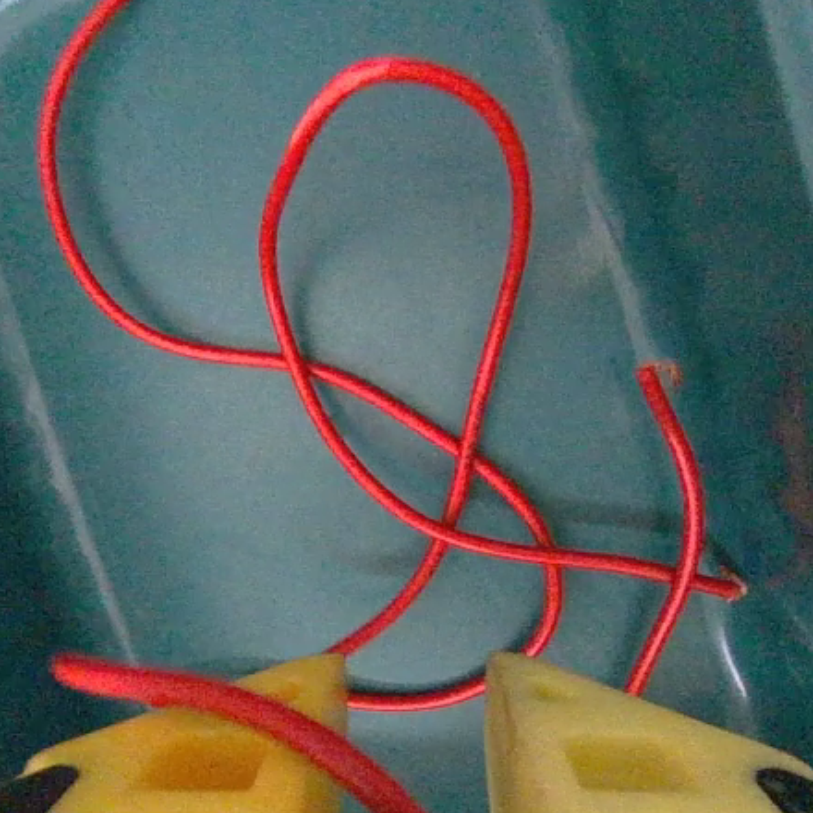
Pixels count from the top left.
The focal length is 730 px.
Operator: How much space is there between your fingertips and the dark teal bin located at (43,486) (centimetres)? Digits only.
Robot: 11.0
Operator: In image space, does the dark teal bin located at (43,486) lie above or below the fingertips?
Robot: above
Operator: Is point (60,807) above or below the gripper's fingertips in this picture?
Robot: below
